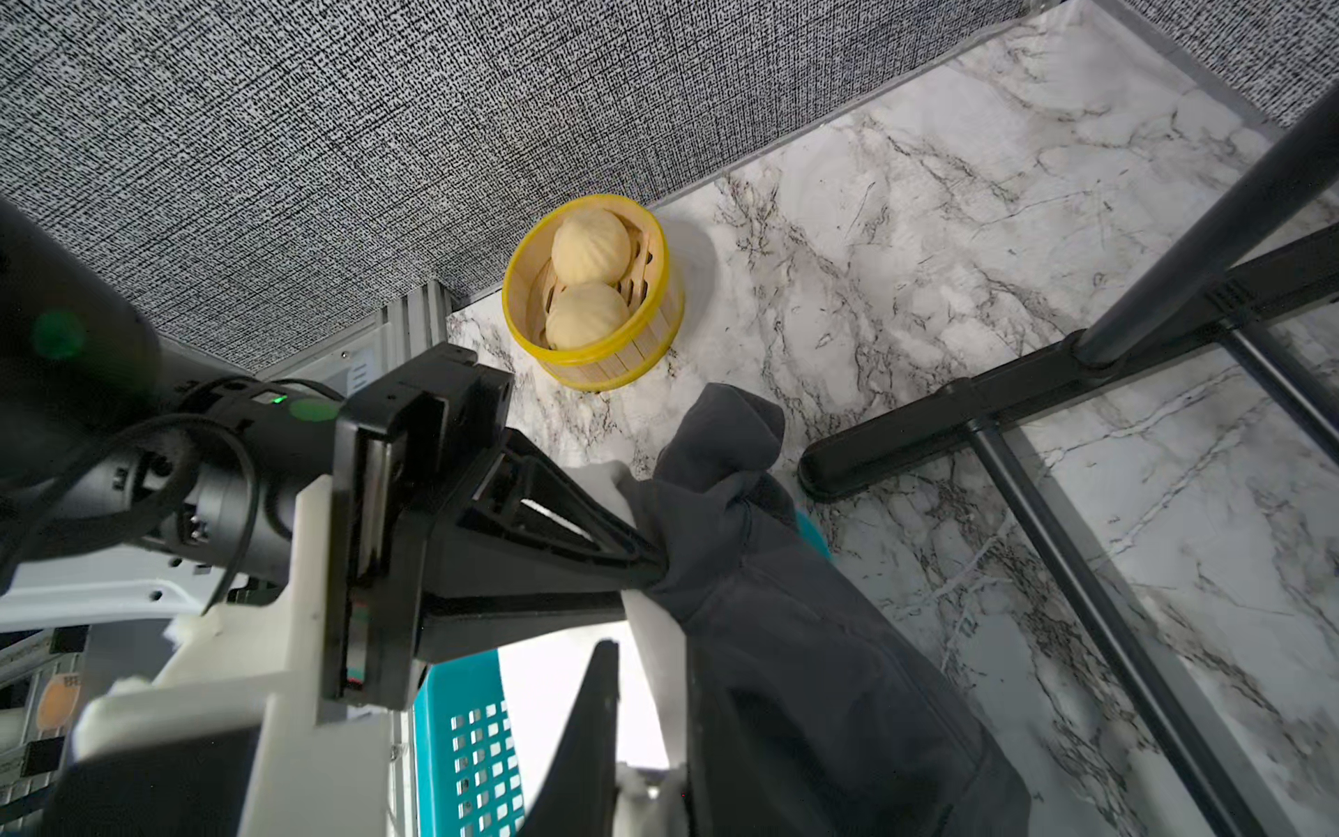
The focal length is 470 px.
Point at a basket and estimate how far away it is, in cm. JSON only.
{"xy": [607, 364], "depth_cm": 40.7}
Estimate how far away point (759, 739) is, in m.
0.159
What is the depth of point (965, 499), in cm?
33.2
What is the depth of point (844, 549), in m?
0.345
